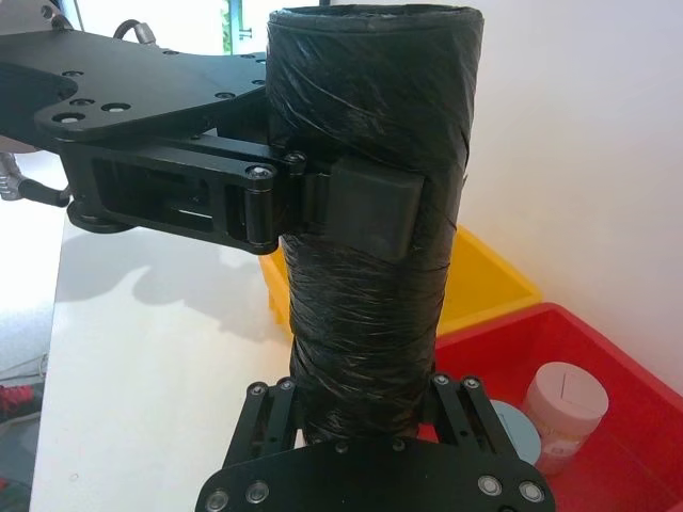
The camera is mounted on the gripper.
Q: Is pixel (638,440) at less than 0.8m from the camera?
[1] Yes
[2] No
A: [1] Yes
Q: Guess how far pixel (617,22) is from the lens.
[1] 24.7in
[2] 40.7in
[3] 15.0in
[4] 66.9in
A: [3] 15.0in
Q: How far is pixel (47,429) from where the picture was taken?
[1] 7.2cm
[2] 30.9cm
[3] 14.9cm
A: [2] 30.9cm
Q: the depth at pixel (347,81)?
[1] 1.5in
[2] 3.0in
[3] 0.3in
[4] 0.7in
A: [2] 3.0in
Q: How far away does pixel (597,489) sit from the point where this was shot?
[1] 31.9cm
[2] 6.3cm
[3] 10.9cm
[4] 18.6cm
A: [1] 31.9cm
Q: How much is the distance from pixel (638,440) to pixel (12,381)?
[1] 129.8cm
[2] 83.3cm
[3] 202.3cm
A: [1] 129.8cm
